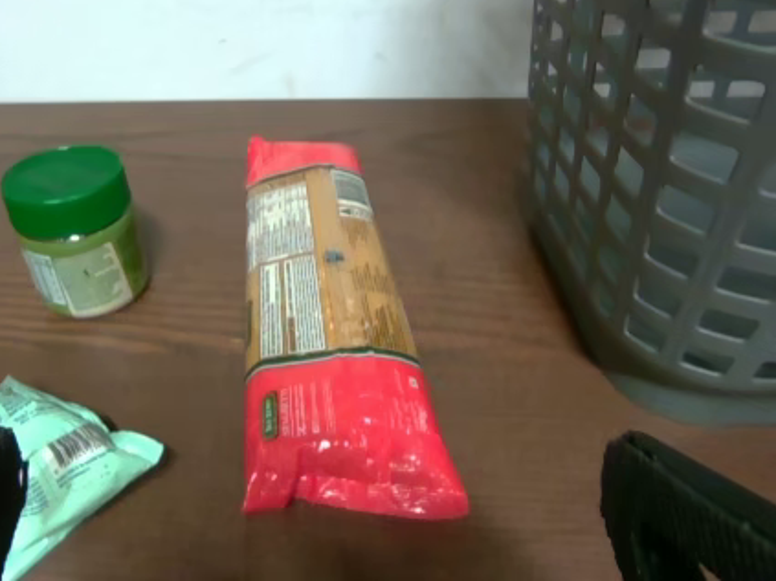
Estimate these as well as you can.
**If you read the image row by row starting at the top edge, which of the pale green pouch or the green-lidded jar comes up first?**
the green-lidded jar

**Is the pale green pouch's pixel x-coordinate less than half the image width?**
yes

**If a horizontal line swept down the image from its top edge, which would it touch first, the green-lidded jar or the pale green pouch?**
the green-lidded jar

